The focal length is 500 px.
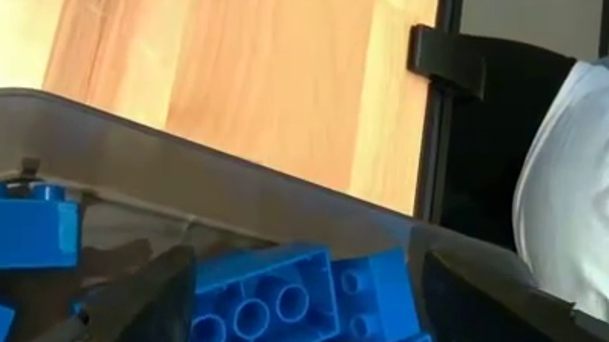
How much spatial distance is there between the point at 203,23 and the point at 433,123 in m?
0.14

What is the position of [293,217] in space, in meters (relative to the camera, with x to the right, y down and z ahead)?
(-0.005, 0.021, 0.225)

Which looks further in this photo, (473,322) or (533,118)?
(533,118)

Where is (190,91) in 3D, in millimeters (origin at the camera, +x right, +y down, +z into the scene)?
(-47, -33, 202)

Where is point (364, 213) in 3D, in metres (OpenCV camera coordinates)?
(0.029, 0.021, 0.248)

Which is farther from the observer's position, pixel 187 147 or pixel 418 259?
pixel 418 259

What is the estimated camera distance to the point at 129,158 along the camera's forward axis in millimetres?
185

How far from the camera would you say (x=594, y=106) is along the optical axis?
662mm

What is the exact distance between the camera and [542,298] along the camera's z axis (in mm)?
83

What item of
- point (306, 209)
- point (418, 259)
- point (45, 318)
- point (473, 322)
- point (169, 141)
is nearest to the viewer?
point (473, 322)

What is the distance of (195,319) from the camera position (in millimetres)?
146

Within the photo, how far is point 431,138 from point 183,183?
14.3cm

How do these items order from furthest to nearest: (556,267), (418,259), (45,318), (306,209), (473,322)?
(556,267) → (418,259) → (306,209) → (45,318) → (473,322)

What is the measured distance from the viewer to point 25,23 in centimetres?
16.8

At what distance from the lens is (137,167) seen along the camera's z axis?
18.6cm

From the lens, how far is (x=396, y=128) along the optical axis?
0.872ft

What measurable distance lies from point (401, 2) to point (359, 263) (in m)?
0.16

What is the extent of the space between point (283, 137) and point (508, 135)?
54.8 cm

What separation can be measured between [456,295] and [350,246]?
151mm

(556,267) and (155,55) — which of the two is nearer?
(155,55)

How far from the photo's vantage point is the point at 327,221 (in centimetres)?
23.5

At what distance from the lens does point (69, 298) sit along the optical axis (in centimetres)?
16.8

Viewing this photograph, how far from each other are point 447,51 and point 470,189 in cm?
47.6
